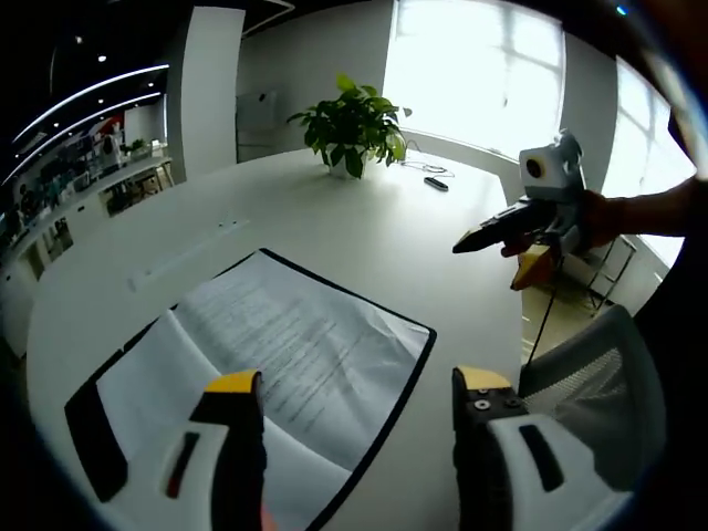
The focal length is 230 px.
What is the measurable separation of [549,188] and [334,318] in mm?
296

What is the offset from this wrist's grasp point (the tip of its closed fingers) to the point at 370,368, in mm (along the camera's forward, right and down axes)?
(106, 9, 47)

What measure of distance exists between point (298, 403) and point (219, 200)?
23.91 inches

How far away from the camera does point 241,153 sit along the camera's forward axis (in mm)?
3032

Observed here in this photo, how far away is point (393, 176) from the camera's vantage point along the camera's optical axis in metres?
0.87

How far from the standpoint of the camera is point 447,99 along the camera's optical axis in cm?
172.0

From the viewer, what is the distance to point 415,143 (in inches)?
78.56

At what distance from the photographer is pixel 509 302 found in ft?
1.09

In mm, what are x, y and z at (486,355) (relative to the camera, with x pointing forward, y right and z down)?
(250, 165, 115)

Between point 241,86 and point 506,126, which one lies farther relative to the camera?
point 241,86

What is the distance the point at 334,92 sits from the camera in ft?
6.85

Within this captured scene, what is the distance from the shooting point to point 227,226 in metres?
0.46

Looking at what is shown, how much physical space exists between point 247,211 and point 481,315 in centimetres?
54.2

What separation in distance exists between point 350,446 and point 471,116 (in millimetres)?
2476

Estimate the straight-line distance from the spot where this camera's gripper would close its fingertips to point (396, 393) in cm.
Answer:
11.5

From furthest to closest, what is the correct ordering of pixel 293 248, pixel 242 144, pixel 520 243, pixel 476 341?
pixel 242 144 > pixel 293 248 > pixel 476 341 > pixel 520 243

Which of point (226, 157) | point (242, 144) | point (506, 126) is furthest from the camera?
point (242, 144)

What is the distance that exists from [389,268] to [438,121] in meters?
2.20

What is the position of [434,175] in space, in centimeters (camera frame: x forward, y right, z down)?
(98.5, 35.6, -41.9)

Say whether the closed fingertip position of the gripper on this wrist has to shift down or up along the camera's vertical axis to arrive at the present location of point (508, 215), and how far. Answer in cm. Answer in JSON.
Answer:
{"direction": "up", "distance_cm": 12.1}

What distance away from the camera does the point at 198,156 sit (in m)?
1.99

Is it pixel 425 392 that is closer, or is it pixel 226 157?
pixel 425 392

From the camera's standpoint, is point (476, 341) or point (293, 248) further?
point (293, 248)

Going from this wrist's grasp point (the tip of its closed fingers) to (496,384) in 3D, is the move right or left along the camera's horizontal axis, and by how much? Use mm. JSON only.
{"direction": "right", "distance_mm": 56}

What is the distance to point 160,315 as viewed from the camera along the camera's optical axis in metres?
0.23

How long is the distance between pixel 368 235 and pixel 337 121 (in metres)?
0.44

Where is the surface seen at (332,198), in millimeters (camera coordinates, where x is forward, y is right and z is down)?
(610, -67, -181)
